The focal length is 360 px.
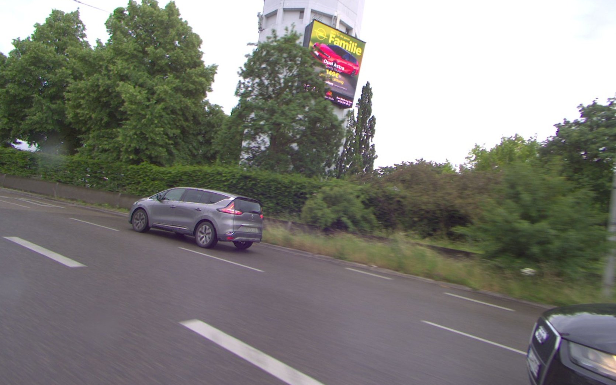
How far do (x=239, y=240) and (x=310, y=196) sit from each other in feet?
26.8

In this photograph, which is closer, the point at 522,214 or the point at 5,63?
the point at 522,214

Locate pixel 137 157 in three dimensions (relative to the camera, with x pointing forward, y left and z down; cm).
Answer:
(2233, 1034, -202)

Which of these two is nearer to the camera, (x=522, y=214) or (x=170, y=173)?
(x=522, y=214)

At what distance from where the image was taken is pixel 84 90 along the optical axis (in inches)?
859

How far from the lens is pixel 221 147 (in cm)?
2068

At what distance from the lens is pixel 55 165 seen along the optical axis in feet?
73.6

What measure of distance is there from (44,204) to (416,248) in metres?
18.7

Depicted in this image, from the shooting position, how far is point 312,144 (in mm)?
20472

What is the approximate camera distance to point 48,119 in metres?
24.6

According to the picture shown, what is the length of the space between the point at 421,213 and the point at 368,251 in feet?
17.4

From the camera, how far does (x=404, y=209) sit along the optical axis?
52.5 feet

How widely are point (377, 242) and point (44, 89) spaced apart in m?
26.4

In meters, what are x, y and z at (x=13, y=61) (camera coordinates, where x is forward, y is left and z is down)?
(25.55, 20.15, -8.62)

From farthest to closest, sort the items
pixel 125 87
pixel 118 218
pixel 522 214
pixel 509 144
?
pixel 509 144
pixel 125 87
pixel 118 218
pixel 522 214

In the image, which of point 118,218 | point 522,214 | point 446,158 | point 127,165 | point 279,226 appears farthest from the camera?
point 446,158

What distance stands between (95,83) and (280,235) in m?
14.9

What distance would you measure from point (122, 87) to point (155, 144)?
329cm

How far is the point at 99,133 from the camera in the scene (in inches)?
868

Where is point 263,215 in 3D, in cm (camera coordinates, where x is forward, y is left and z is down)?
(1065, 128, 65)

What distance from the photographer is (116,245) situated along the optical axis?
8696mm

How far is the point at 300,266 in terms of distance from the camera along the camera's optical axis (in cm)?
983

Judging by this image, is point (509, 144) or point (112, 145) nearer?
point (112, 145)
